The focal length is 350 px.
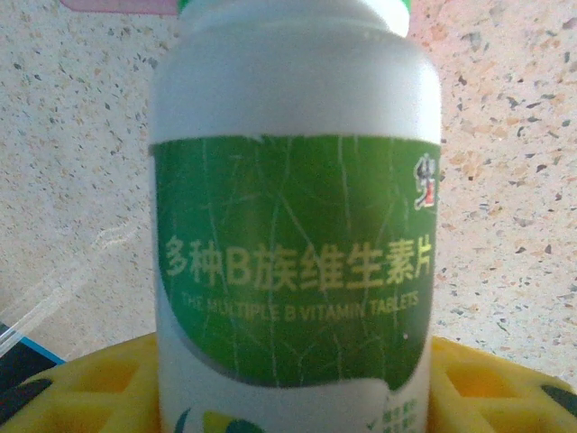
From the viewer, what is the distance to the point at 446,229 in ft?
0.407

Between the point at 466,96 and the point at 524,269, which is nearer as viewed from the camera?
the point at 466,96

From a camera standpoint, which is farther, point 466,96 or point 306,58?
point 466,96

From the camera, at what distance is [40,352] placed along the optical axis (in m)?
0.547

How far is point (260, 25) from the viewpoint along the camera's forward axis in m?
0.047

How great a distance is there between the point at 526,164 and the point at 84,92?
176 millimetres

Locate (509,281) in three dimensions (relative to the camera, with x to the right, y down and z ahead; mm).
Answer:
(80, 24, 126)

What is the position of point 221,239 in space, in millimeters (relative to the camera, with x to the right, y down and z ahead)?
(-9, 3, 47)

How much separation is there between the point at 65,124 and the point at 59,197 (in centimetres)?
6.4

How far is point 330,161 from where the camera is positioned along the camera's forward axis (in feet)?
0.149

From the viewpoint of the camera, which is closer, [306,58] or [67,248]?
[306,58]

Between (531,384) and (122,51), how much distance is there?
0.161 m

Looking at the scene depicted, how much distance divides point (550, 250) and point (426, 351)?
0.270 ft

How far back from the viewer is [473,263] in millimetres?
127

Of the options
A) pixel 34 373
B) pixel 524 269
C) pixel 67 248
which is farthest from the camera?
pixel 34 373

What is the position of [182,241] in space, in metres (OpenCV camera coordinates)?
(-0.015, 0.004, 0.050)

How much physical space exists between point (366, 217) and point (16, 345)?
2.301 feet

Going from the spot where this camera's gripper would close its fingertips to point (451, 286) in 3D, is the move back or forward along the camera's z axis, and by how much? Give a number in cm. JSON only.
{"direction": "forward", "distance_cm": 4.4}

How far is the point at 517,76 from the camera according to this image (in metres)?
0.090

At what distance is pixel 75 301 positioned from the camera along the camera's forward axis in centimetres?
32.1

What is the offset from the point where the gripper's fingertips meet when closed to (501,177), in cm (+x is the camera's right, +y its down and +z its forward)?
(6.4, -4.6, 1.3)

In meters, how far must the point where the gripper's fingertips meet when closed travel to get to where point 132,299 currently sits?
0.214

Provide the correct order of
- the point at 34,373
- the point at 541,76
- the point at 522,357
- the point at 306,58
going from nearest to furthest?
the point at 306,58, the point at 541,76, the point at 522,357, the point at 34,373

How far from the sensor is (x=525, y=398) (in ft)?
0.191

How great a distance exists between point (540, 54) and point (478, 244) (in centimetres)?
6.2

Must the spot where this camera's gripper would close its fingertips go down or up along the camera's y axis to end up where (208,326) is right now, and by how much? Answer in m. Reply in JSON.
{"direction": "up", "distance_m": 0.019}

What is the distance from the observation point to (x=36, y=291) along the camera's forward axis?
350 millimetres
